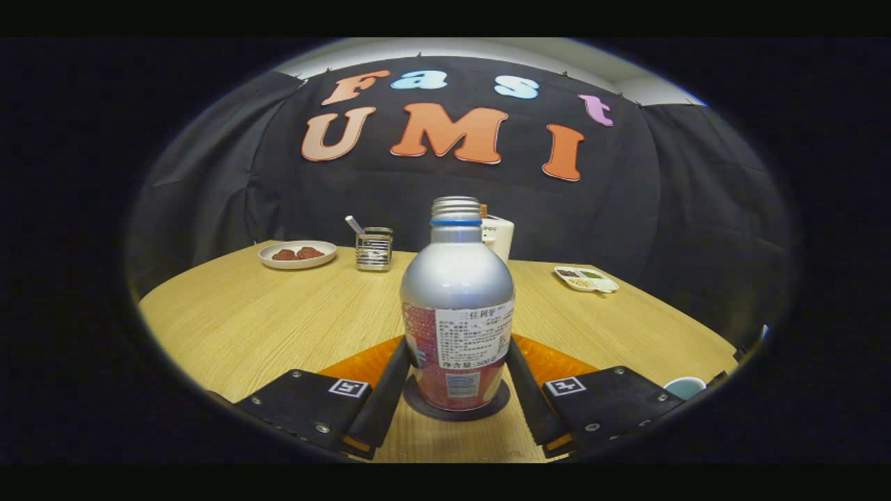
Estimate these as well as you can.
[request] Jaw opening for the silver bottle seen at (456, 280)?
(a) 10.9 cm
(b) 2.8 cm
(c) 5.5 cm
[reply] c
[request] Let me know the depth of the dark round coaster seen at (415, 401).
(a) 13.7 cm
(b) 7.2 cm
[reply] a
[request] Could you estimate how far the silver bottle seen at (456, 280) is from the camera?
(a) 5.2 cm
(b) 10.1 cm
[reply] b
